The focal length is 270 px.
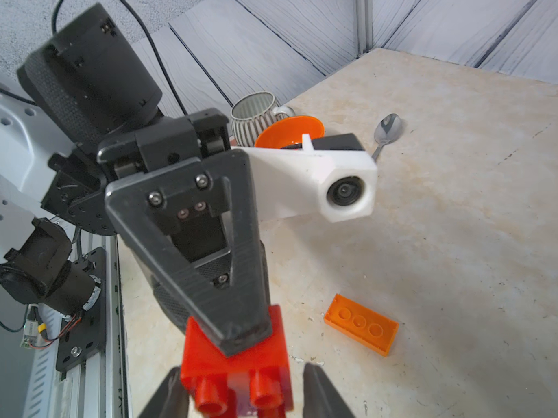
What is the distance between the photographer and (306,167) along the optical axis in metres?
0.150

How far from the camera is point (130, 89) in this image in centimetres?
15.4

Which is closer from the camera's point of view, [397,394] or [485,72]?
[397,394]

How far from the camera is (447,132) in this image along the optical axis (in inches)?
17.25

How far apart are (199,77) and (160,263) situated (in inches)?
23.38

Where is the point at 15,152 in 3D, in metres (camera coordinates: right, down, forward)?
(-0.189, -0.038, 0.175)

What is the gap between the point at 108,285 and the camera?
393 millimetres

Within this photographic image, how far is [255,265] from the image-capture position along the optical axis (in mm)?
92

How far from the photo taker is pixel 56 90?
0.430 ft

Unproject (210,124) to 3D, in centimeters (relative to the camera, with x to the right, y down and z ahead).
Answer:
(-3.4, -3.8, 13.1)

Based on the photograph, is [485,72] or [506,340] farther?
[485,72]

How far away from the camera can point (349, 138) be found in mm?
164

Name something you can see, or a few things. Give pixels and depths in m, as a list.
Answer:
- red brick [235, 362]: 0.077 m

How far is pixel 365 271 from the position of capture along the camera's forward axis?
32.5 cm

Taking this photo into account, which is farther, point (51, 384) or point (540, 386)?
point (51, 384)

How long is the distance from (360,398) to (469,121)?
39.2 centimetres

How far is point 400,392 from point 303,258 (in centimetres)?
15.9

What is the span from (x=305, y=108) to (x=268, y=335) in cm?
57.5
